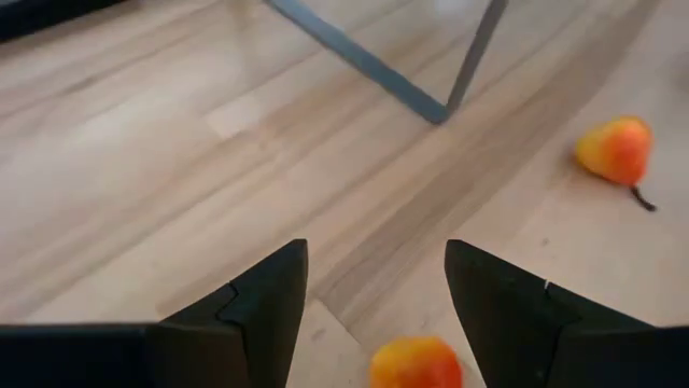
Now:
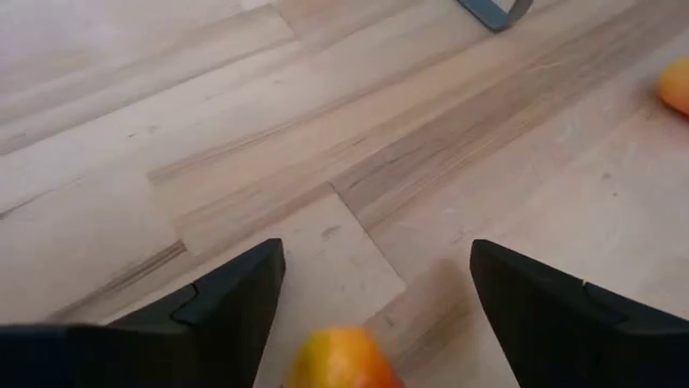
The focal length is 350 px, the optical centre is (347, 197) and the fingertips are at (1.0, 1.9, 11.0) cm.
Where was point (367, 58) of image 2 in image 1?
[331, 168]
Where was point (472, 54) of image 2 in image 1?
[419, 148]
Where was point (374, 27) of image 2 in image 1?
[333, 138]
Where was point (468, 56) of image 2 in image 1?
[416, 151]
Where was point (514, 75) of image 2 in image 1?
[456, 162]
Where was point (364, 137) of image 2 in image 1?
[334, 244]
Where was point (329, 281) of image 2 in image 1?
[322, 382]
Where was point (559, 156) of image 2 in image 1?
[504, 230]
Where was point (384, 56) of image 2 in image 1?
[345, 164]
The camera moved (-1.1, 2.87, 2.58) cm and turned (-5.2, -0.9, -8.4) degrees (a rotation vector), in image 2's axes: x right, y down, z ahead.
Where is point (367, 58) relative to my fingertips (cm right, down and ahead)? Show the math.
Same point in image 1: (331, 168)
Lens distortion: small
Corrected for the turn = (331, 168) rotated by (5.2, 0.9, 8.4) degrees = (343, 134)
Disparity in y = 134 − 58 = 76 px
Pixels from centre = 134 − 197 = -63 px
Depth = (focal length × move down − pixels from centre × move ahead) ÷ disparity = (350 × 2.87 − (-63) × 2.58) ÷ 76 = (1004.5 − (-162.54)) ÷ 76 = 1167.04 ÷ 76 = 15.4 cm
Right of the camera = (x − centre x) × depth ÷ focal length = (367 − 347) × 15.4 ÷ 350 = 0.9 cm
Down from the camera = (y − centre y) × depth ÷ focal length = (58 − 197) × 15.4 ÷ 350 = -6.1 cm
Offset = (right, down, depth) − fingertips = (0.9, -6.1, 15.4) − (1.0, 1.9, 11.0) = (-0.1, -8.0, 4.4) cm
Is that point where the fingertips would close? no
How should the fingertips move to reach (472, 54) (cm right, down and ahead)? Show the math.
Same point in image 1: (419, 148)
Lens distortion: small
Corrected for the turn = (419, 148) rotated by (5.2, 0.9, 8.4) degrees = (435, 127)
Disparity in y = 127 − 54 = 73 px
Pixels from centre = 127 − 197 = -70 px
Depth = (focal length × move down − pixels from centre × move ahead) ÷ disparity = (350 × 2.87 − (-70) × 2.58) ÷ 73 = (1004.5 − (-180.6)) ÷ 73 = 1185.1 ÷ 73 = 16.2 cm
Right of the camera = (x − centre x) × depth ÷ focal length = (472 − 347) × 16.2 ÷ 350 = 5.8 cm
Down from the camera = (y − centre y) × depth ÷ focal length = (54 − 197) × 16.2 ÷ 350 = -6.6 cm
Offset = (right, down, depth) − fingertips = (5.8, -6.6, 16.2) − (1.0, 1.9, 11.0) = (4.8, -8.5, 5.2) cm
Is that point where the fingertips would close? no
